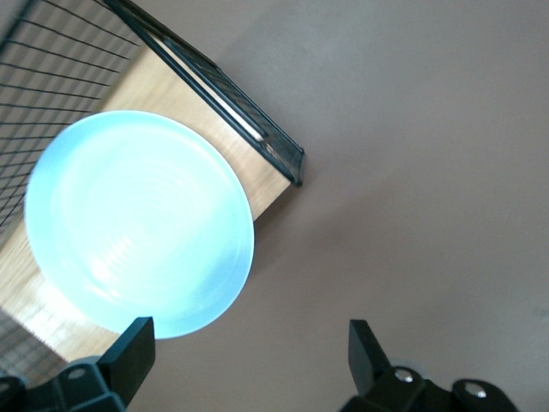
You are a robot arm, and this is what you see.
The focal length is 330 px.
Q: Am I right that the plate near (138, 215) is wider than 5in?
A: yes
